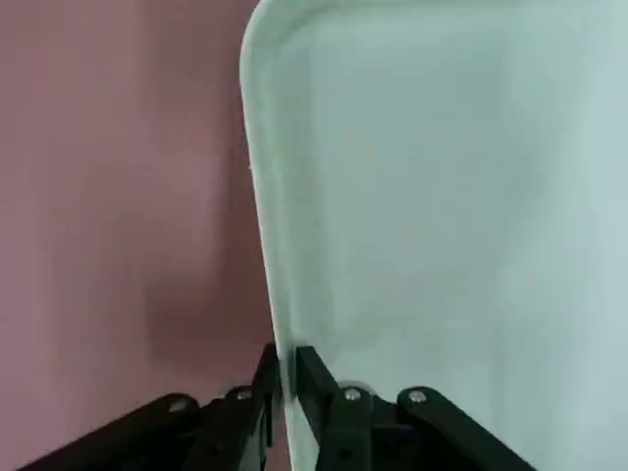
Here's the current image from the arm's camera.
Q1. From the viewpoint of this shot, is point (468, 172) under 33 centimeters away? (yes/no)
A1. Yes.

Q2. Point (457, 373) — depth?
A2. 15.7 centimeters.

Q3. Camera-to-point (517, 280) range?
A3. 15.2 centimeters.

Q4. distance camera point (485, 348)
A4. 15.5 centimeters.

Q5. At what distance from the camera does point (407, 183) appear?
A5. 14.2 centimeters.

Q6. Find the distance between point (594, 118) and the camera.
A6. 14.0 centimeters.

